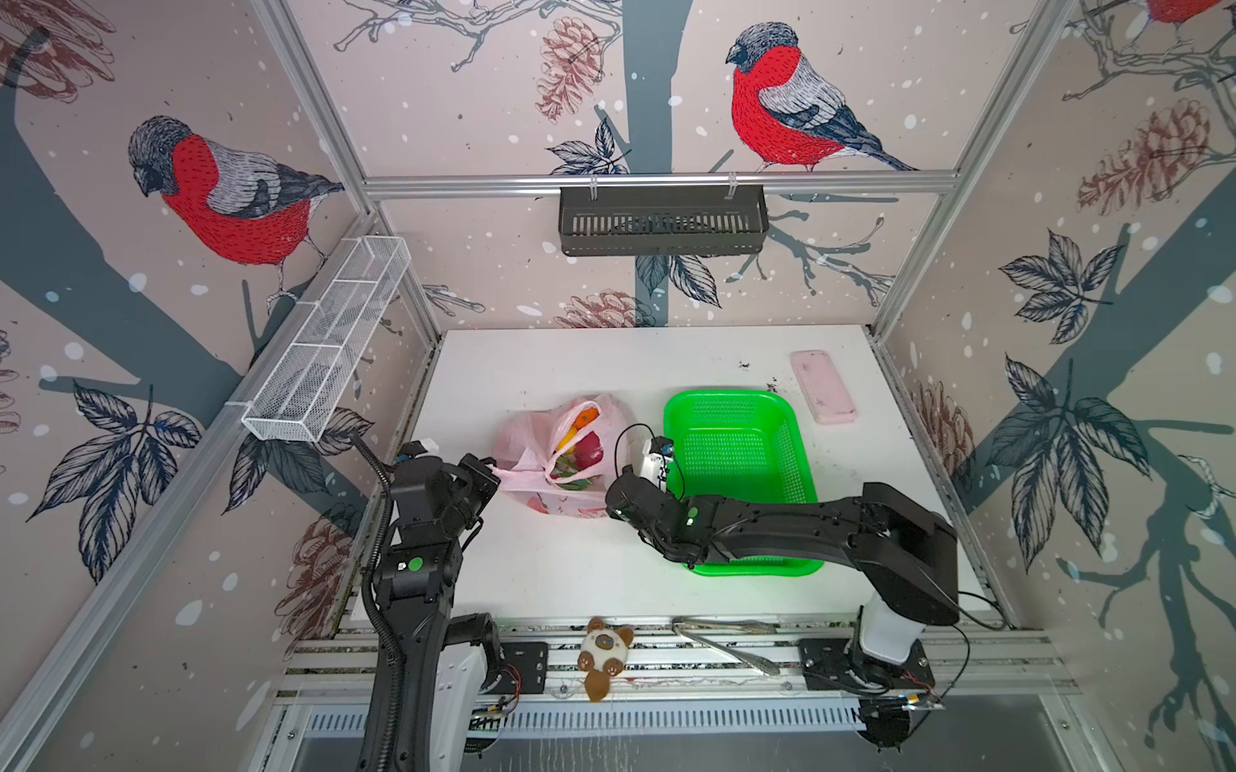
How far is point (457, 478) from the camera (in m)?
0.682
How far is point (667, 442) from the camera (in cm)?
76.4
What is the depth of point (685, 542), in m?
0.605
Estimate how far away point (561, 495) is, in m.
0.802
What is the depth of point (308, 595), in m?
0.805
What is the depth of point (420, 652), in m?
0.471
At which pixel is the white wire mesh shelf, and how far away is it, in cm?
(316, 354), 77.9 cm
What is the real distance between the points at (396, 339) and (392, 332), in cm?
3.6
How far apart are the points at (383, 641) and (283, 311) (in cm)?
57.6
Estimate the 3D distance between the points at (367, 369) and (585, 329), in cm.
53.7
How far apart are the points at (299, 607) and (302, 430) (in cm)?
35.9
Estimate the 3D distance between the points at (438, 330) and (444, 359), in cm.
11.0
